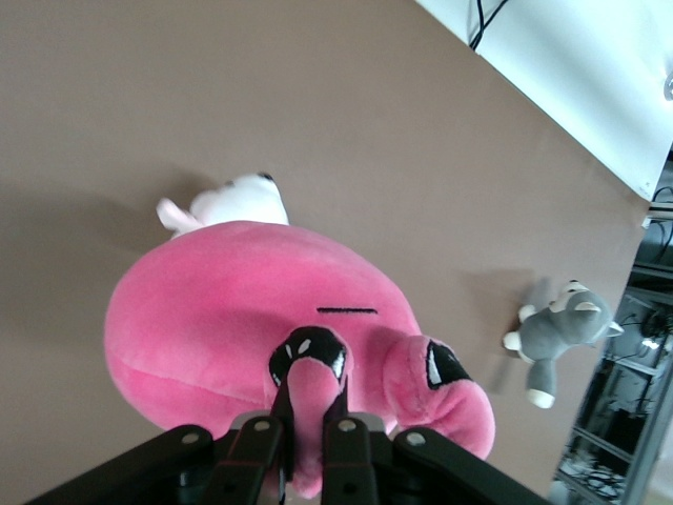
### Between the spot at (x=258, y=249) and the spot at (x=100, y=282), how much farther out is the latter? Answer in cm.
29.7 cm.

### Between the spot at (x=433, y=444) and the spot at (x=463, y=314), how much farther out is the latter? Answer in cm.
70.2 cm.

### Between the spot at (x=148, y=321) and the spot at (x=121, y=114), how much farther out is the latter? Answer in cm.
29.2 cm.

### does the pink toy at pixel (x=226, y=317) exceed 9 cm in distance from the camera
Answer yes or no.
Yes.

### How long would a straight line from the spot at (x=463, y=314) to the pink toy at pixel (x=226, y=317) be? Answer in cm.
70.3 cm.

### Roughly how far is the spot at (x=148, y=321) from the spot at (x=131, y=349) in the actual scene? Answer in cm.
1.3 cm.

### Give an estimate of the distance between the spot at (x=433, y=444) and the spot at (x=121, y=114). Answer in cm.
50.6 cm.

